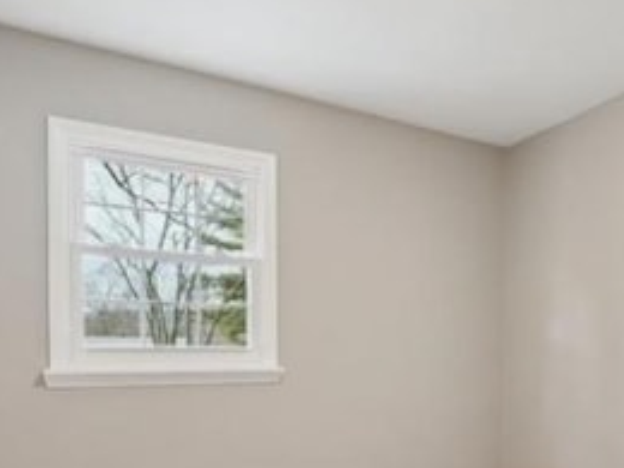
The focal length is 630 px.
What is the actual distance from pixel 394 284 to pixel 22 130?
1843 mm

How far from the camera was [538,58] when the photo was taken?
2910 mm

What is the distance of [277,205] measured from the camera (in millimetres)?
3410

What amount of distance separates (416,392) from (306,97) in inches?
67.4

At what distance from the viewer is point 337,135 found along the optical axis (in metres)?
3.60

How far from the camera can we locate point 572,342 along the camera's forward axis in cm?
327

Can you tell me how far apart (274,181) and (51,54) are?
1.04 meters

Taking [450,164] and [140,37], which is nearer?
[140,37]

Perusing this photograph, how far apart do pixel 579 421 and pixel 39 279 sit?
8.77 feet

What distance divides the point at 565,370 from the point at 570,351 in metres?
0.12

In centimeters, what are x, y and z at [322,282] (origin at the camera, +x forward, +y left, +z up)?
(345, -8, -27)

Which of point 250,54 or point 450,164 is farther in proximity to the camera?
point 450,164

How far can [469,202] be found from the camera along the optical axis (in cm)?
388

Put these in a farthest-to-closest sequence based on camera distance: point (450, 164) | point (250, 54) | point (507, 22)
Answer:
point (450, 164)
point (250, 54)
point (507, 22)

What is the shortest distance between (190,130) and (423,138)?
4.31 ft

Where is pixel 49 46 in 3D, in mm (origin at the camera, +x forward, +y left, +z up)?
(3159, 1045, 751)

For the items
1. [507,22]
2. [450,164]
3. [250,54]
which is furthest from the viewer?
[450,164]

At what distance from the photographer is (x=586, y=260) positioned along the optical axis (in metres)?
3.24

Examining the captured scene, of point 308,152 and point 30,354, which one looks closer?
point 30,354

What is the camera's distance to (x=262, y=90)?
11.4 feet

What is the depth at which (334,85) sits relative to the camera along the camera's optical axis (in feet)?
11.1

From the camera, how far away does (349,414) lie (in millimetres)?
3382

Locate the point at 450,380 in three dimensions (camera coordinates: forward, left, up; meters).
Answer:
(3.65, -0.83, -0.88)
